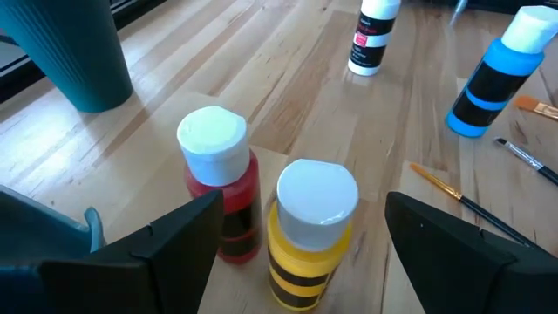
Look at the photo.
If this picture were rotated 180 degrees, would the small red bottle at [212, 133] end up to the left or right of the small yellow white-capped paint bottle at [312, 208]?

right

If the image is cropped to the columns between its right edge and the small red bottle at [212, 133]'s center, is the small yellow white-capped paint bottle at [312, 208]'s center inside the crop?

yes

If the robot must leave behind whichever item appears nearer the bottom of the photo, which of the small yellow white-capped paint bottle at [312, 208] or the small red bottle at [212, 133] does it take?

the small red bottle

